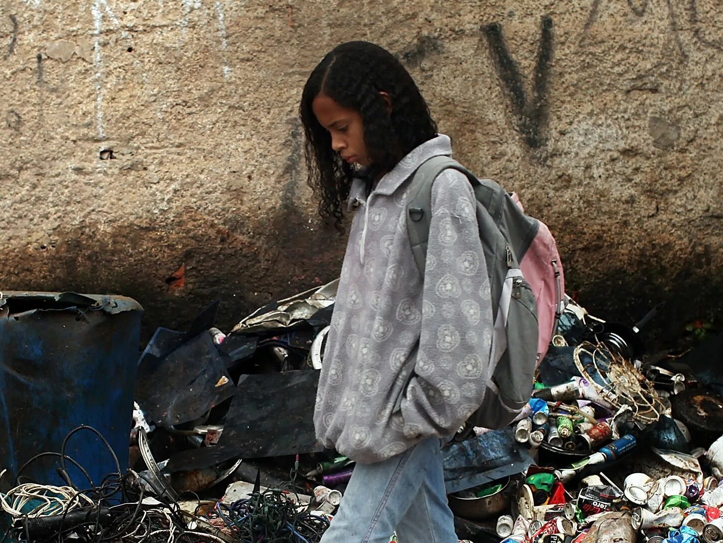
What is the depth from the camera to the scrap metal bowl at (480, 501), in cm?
482.8
